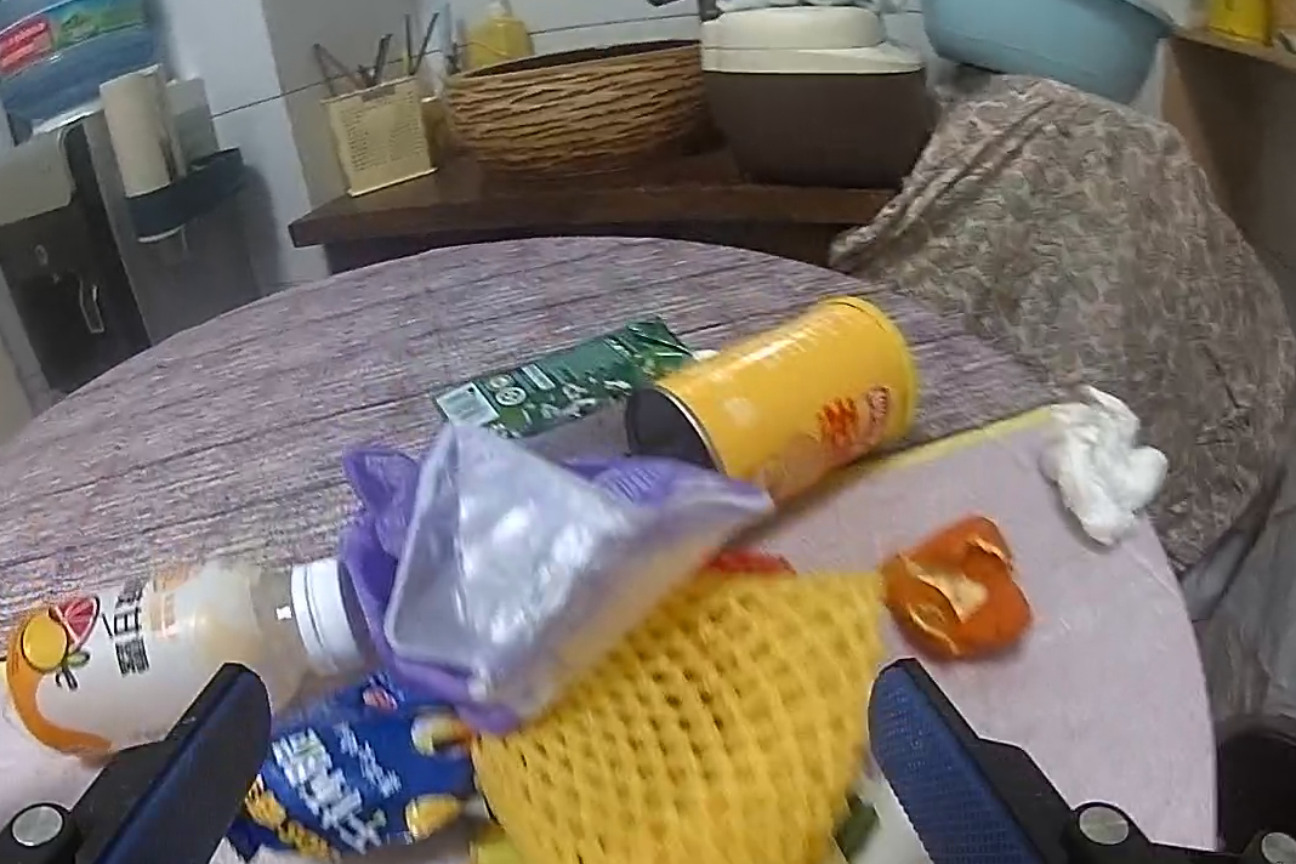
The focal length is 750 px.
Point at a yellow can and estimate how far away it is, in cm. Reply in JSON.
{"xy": [797, 402], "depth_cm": 27.3}
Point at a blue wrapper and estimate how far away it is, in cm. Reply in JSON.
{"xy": [348, 778], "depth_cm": 17.6}
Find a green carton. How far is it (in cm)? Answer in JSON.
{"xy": [567, 390], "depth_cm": 32.3}
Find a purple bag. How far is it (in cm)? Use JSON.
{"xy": [543, 572], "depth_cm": 15.5}
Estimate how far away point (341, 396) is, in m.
0.456
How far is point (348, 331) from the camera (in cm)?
54.1
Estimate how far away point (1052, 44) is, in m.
0.579
